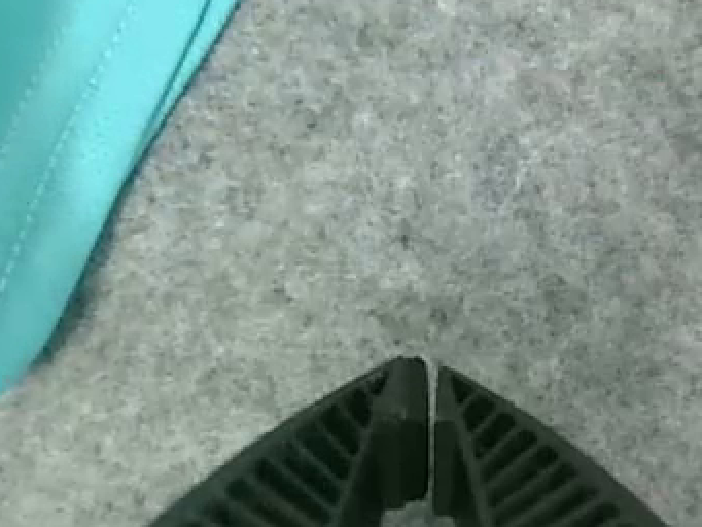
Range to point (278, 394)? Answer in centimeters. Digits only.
16.2
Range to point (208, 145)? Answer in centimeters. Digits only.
16.8
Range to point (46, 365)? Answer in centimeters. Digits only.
16.9
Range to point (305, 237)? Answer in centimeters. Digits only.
16.3
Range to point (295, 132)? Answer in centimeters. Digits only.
16.6
